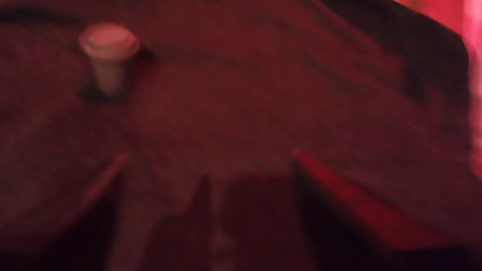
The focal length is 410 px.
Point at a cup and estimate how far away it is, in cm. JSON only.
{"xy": [110, 44], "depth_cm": 27.1}
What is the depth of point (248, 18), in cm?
35.7
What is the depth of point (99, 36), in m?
0.28
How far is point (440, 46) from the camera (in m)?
0.34
